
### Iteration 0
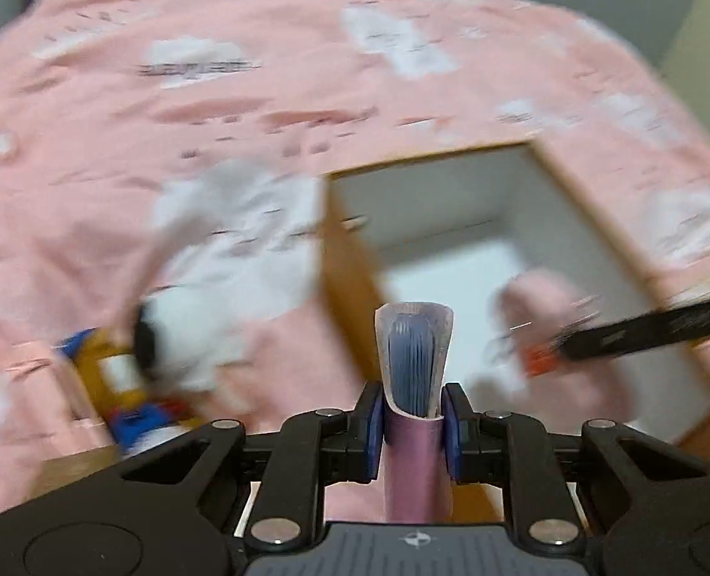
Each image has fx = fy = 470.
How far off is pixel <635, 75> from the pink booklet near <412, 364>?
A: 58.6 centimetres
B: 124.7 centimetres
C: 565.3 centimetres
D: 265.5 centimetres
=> B
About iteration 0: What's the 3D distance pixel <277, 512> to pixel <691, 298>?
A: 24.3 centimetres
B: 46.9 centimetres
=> B
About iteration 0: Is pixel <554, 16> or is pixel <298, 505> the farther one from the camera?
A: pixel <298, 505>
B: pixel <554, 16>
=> B

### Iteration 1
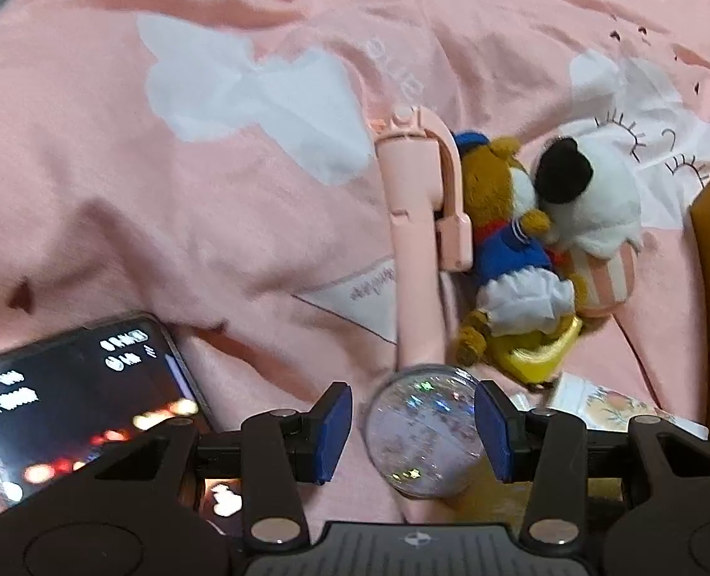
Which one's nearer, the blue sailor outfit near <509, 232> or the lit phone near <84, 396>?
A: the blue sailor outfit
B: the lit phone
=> B
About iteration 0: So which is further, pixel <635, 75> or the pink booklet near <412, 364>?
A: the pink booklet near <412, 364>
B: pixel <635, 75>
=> B
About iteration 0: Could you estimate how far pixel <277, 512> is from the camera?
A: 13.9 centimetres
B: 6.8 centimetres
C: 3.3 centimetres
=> B

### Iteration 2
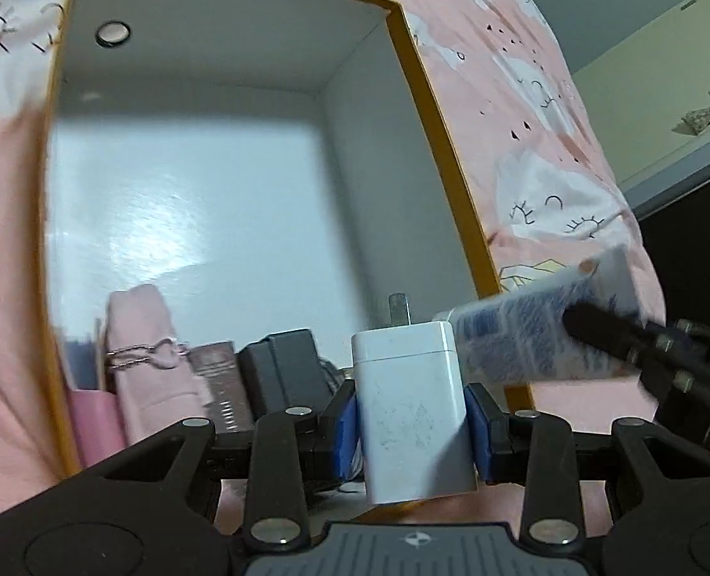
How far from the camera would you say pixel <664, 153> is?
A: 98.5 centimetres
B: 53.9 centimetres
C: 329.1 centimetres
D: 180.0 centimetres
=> D
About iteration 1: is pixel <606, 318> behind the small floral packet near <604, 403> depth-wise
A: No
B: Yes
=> B
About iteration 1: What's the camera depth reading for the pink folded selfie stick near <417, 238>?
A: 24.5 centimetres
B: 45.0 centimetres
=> A
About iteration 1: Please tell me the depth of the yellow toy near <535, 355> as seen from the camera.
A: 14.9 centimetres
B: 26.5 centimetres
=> B
